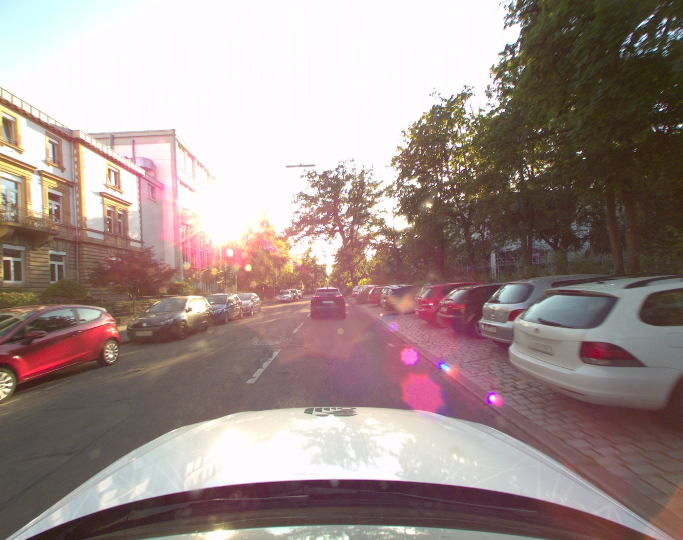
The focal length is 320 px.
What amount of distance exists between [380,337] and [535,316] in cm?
600

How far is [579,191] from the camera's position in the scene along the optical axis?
942 cm

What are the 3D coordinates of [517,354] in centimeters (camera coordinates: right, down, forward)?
(226, 107, 417)

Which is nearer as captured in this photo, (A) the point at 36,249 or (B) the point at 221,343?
(B) the point at 221,343

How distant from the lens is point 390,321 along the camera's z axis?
46.1 ft

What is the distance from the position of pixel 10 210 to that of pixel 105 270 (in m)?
4.96

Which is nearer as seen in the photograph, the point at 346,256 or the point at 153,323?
the point at 153,323

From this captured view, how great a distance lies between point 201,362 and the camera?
6329 mm

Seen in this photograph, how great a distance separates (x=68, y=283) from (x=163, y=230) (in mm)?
15933

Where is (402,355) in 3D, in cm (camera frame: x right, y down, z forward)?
(137, 191, 723)

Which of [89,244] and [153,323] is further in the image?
[89,244]

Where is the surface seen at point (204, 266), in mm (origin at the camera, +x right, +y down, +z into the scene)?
(-16904, -459, 38196)

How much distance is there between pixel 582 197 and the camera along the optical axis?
31.0ft

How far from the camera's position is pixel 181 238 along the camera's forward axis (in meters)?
32.5

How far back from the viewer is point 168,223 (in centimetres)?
3115

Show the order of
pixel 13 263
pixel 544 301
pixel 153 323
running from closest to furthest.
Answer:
pixel 544 301
pixel 153 323
pixel 13 263

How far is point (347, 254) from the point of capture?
42309 mm

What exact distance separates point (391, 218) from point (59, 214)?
22335 millimetres

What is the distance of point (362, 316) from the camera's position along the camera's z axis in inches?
646

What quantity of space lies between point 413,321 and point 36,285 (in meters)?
21.1

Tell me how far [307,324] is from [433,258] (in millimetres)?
13984

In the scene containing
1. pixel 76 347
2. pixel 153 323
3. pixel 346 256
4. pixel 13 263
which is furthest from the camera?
pixel 346 256

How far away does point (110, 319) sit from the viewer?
23.2 ft
